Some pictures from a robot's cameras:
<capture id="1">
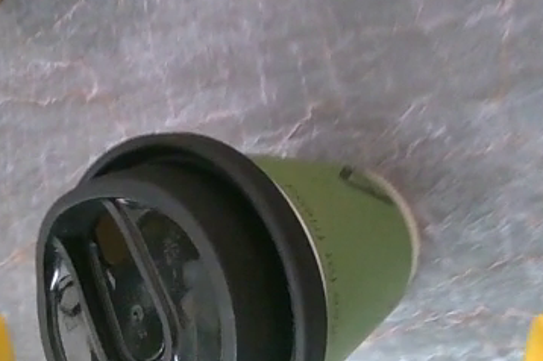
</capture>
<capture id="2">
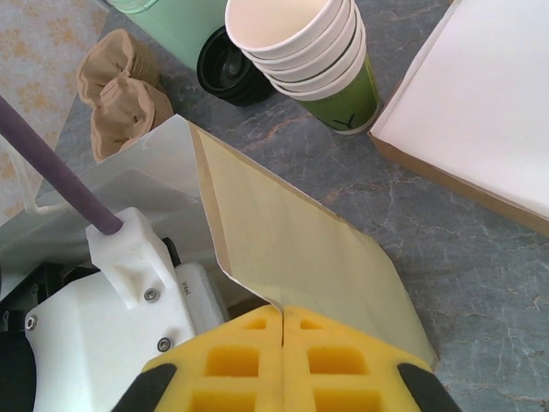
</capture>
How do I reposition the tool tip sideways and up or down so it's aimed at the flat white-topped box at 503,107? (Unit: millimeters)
Right by 170mm, up by 6mm.

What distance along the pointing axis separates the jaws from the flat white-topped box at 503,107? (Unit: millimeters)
210mm.

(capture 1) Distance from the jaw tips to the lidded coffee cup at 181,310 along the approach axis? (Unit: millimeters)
34mm.

